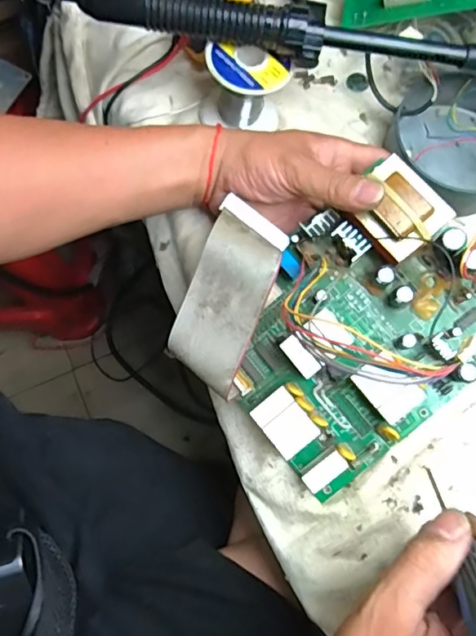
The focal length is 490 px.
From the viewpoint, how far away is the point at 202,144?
342 mm

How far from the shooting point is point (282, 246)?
0.35 meters

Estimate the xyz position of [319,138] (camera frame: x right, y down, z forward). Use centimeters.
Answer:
(5.7, -12.7, 34.5)

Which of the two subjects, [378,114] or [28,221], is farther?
[378,114]

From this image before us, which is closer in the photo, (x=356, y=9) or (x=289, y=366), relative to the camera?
(x=289, y=366)

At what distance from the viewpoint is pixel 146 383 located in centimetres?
101.3

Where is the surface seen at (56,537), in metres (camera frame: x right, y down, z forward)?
(-0.154, 0.185, 0.412)

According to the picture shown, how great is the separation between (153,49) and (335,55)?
0.536ft

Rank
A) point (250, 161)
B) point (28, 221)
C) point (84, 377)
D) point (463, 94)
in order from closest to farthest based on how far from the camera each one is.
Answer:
point (28, 221) < point (250, 161) < point (463, 94) < point (84, 377)

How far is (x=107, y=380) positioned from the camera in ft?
3.31

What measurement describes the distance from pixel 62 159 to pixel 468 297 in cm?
27.8

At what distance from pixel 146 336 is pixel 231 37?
0.75 m

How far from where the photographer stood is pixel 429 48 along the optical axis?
1.141ft

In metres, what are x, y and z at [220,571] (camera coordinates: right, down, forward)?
(-0.016, 0.213, 0.418)

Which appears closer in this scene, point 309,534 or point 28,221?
point 28,221

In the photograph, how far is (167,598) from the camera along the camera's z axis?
405 mm

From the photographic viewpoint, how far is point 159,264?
1.399 ft

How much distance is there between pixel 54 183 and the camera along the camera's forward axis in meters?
0.30

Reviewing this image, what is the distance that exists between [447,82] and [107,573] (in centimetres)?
49.5

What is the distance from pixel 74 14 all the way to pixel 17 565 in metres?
0.44

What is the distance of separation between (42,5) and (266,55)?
290 mm

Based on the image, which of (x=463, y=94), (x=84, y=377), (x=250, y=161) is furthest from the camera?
(x=84, y=377)

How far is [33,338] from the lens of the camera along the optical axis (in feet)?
3.16
